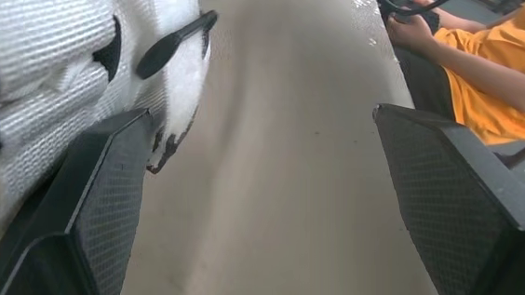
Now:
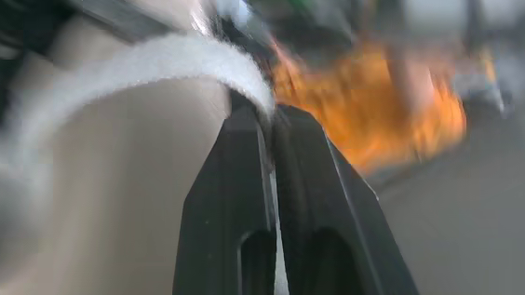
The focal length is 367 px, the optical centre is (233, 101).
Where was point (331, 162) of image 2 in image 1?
on the gripper
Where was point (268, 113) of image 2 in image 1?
moved
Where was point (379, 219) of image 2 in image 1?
on the gripper
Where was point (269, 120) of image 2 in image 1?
moved
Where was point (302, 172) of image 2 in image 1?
on the gripper
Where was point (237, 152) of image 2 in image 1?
on the gripper
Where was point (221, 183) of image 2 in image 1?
on the gripper
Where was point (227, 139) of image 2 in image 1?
on the gripper
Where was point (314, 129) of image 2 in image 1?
on the gripper
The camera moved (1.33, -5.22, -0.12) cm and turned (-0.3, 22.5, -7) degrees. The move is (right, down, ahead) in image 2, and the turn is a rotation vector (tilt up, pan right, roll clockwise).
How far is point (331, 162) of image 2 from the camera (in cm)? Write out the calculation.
Match in image 1: it moves with the camera, so can't triangulate
Estimated depth ≈ 6.7 cm
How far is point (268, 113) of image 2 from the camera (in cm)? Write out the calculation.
Match in image 1: it moved, so can't triangulate
Estimated depth ≈ 8.2 cm
